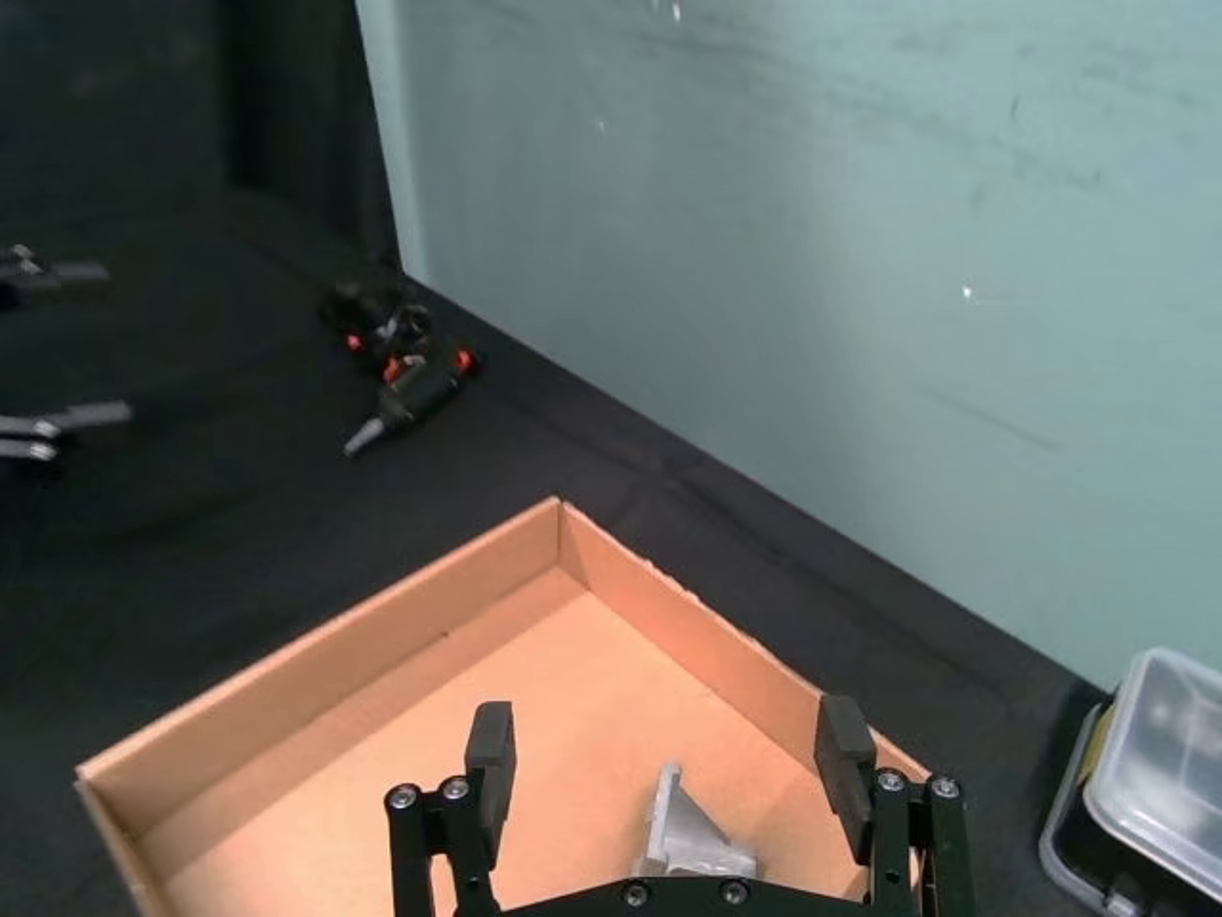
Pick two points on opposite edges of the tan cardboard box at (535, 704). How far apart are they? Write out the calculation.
Actual size ≈ 23.0 cm
Edge pixels: (152, 724), (818, 691)
Apparent size = √((818 − 152)² + (724 − 691)²) = 667 px
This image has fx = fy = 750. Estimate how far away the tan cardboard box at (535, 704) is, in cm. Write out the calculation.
Distance = focal length × actual size ÷ apparent size = 750 × 23.0 ÷ 667 = 25.9 cm
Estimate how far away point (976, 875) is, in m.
0.267
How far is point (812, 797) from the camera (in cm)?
28.5
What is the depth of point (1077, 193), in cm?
48.9
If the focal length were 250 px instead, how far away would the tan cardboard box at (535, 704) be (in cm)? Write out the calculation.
Distance = focal length × actual size ÷ apparent size = 250 × 23.0 ÷ 667 = 8.6 cm
